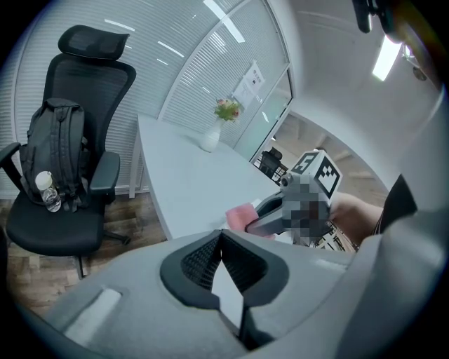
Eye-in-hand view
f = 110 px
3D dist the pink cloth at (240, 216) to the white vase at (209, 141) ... 49.4 cm.
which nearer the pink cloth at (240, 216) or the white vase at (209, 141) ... The pink cloth.
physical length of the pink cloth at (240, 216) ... 5.5 cm.
